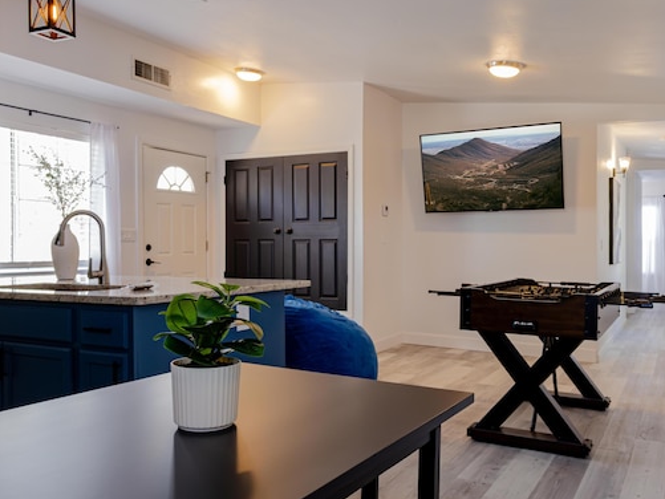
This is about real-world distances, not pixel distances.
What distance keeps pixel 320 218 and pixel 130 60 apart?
2.17 meters

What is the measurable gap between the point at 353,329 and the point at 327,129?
9.76ft

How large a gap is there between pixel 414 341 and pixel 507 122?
239 centimetres

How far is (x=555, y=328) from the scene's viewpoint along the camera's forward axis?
3132 mm

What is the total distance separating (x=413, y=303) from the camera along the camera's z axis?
655 centimetres

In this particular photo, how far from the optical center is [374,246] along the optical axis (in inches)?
237

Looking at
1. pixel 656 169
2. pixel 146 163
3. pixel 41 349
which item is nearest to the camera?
pixel 41 349

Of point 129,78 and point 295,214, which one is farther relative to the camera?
point 295,214

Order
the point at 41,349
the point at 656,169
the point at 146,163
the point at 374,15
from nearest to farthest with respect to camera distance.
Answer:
the point at 41,349, the point at 374,15, the point at 146,163, the point at 656,169

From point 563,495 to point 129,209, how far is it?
4.17 metres

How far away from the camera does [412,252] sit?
654cm

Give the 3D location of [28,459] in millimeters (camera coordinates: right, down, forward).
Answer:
(-452, 313, 956)

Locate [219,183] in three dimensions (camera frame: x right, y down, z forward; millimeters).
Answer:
(-1154, -674, 6518)

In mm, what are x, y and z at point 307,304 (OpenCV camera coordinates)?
(-140, 308, 3527)

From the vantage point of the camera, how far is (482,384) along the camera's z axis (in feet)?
15.6

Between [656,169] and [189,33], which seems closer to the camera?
[189,33]

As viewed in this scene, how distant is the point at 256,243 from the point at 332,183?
1041mm

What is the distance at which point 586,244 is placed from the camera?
18.7 feet

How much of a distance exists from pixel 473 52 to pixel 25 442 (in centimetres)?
410

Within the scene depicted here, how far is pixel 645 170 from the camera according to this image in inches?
371

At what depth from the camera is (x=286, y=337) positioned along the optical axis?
336 cm

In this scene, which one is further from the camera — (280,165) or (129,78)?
(280,165)

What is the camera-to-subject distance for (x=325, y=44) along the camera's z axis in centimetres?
464
